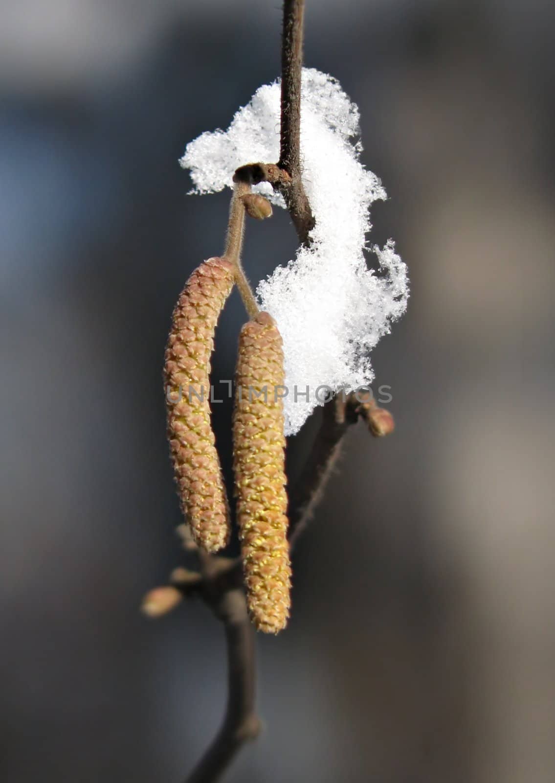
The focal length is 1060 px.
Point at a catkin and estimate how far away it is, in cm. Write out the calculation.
Position in the image: (261, 472)
Edge pixels: (256, 317), (268, 632)
Size in pixels = √((268 − 256)² + (632 − 317)²) = 315 px
Physical size ≈ 3.3 cm
Depth = focal length × physical size ÷ size in pixels = 1060 × 3.3 ÷ 315 = 11.1 cm
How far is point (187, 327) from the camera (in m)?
0.111
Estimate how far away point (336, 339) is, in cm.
12.8
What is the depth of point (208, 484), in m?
0.110
